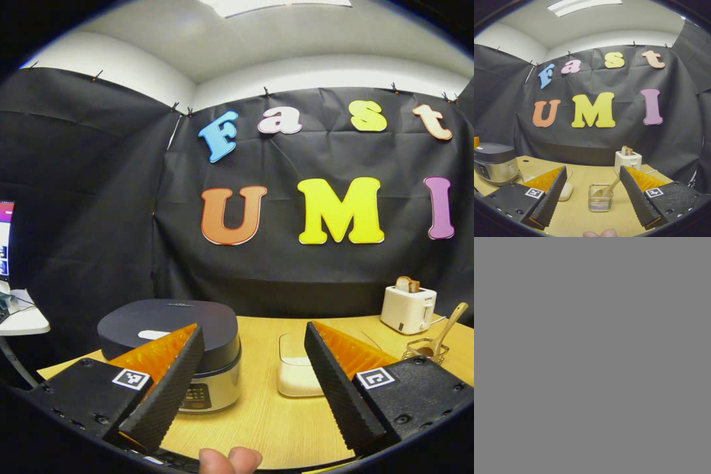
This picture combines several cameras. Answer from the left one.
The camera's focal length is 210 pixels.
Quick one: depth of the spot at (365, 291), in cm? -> 64.2 cm
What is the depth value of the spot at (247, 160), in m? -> 0.919 m
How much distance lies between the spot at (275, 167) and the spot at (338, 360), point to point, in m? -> 0.878 m
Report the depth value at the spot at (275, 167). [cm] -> 84.7 cm
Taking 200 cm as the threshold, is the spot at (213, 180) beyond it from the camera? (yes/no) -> no
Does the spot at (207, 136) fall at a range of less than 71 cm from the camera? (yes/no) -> no
